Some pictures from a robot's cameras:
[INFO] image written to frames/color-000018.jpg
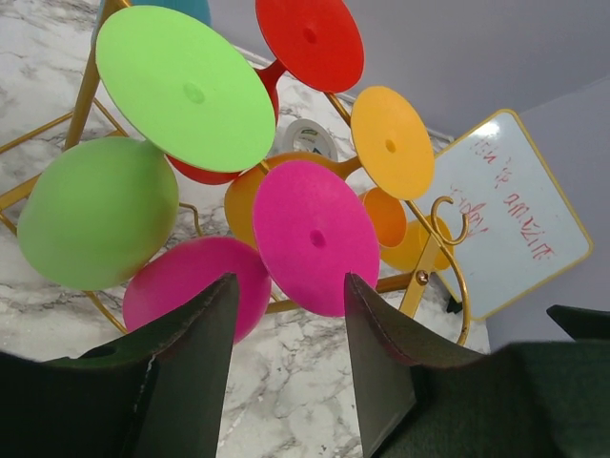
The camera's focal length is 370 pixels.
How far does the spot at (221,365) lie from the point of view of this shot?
Roughly 11.6 cm.

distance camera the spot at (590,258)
Roughly 77.9 cm.

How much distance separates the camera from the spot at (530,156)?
Roughly 69.2 cm.

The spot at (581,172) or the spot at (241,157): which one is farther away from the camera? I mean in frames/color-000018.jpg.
The spot at (581,172).

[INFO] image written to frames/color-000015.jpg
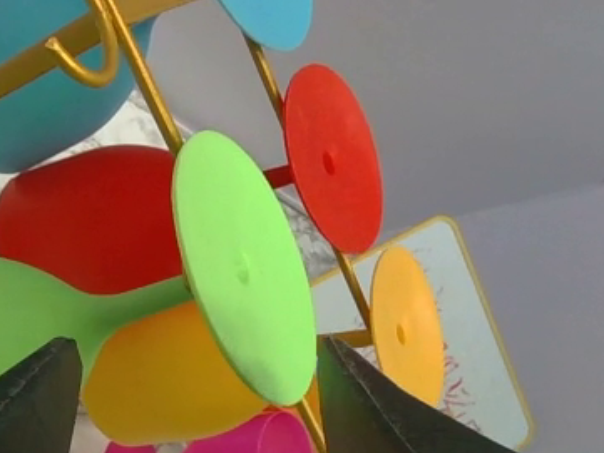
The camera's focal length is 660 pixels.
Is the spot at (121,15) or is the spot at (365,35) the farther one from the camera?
The spot at (365,35).

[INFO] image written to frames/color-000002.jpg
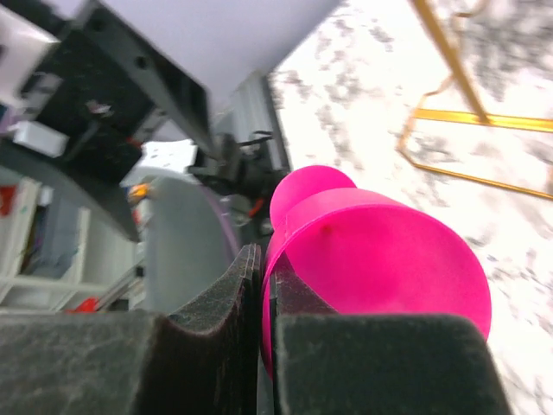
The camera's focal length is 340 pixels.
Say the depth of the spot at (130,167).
Roughly 30.4 cm.

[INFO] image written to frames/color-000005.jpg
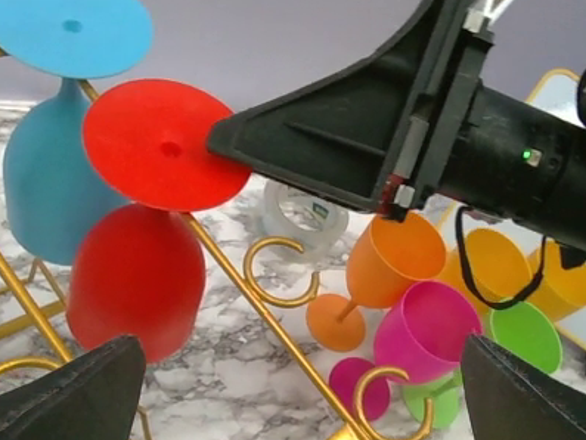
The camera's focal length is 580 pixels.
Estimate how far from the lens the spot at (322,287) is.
Roughly 68.6 cm.

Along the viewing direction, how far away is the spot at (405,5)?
Roughly 72.5 cm.

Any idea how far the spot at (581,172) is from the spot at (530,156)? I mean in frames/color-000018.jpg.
Roughly 21.4 cm.

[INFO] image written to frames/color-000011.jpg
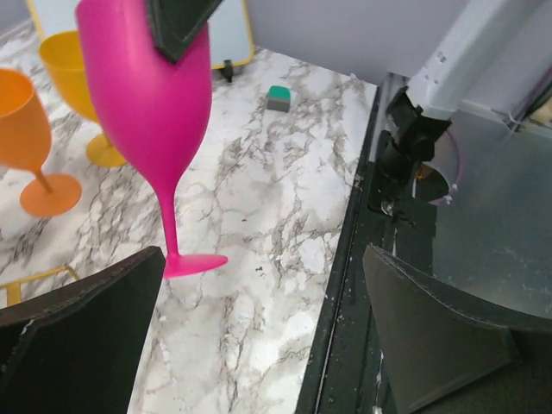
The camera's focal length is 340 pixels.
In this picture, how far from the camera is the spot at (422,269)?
Roughly 48.9 cm.

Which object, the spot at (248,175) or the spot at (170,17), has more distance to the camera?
The spot at (248,175).

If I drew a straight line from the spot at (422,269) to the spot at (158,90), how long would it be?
Roughly 43.2 cm.

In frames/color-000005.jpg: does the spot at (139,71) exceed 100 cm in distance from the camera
No.

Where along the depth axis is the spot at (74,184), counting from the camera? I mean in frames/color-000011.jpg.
Roughly 47.9 cm.

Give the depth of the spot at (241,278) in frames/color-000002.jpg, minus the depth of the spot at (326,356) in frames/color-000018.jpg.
-48.2 cm.

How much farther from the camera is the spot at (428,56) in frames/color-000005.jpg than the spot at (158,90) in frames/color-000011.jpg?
4.7 cm.

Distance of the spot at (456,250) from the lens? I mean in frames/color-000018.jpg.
Roughly 75.1 cm.

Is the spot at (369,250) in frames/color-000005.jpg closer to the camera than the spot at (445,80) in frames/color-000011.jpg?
No.

